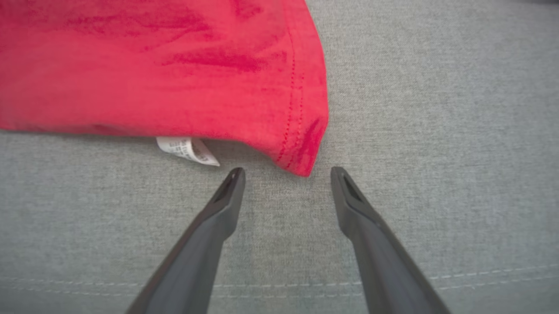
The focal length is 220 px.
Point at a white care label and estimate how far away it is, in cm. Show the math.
Position in the image: (187, 147)
Endpoints: (156, 137), (213, 155)
Span in the image = √((213 - 156)² + (155 - 137)²) = 60 px
Actual span ≈ 3.0 cm
Depth = focal length · actual span / span in the image = 220 · 3.0 / 60 = 11.0 cm
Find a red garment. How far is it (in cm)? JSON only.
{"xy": [140, 68], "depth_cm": 12.3}
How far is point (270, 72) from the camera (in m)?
0.116
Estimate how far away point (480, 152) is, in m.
0.110
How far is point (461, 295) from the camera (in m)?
0.098
